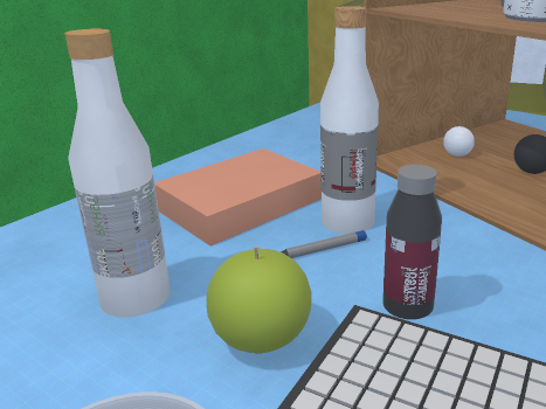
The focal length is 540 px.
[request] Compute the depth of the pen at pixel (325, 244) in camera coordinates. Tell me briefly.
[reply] Close to 0.546 m.
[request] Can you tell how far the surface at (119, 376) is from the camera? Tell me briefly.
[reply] 0.413 m.
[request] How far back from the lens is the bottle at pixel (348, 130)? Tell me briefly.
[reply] Maybe 0.527 m.
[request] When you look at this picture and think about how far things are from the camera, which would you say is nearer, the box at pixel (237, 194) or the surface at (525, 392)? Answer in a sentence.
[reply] The surface at (525, 392) is nearer.
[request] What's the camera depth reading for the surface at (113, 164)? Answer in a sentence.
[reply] That's 0.415 m.
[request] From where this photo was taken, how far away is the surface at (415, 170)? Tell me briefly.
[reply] Roughly 0.412 m from the viewpoint.
